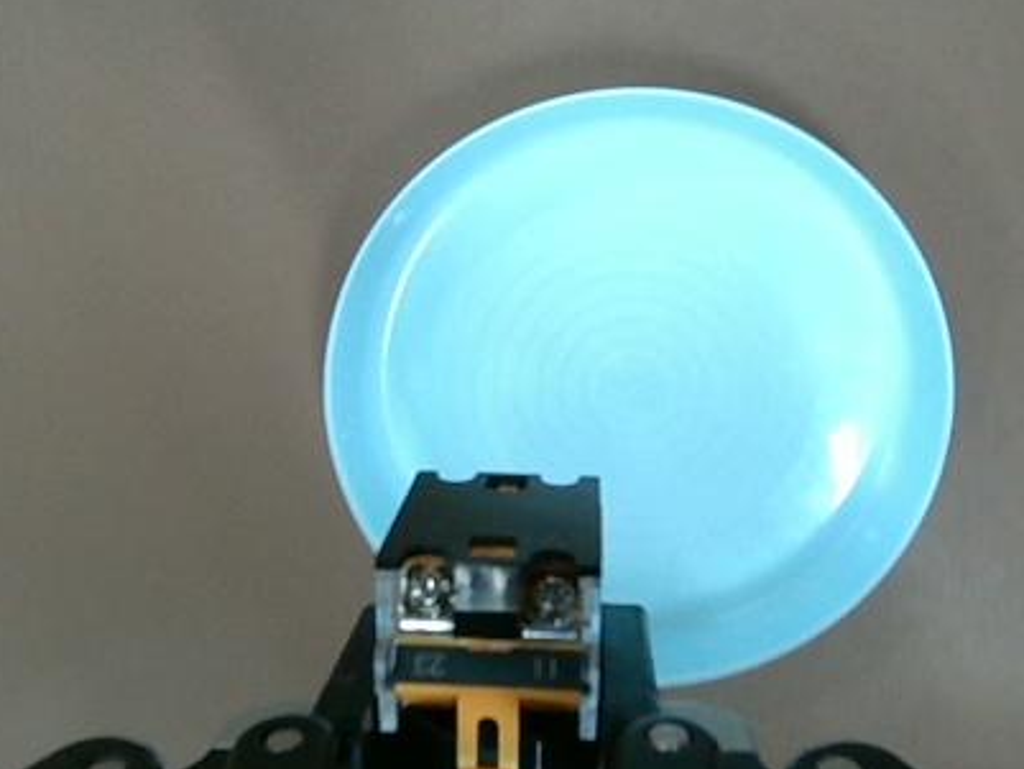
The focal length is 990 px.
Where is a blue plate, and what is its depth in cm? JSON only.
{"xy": [637, 287], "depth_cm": 30.1}
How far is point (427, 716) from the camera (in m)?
0.13
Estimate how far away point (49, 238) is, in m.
0.31
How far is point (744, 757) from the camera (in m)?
0.12
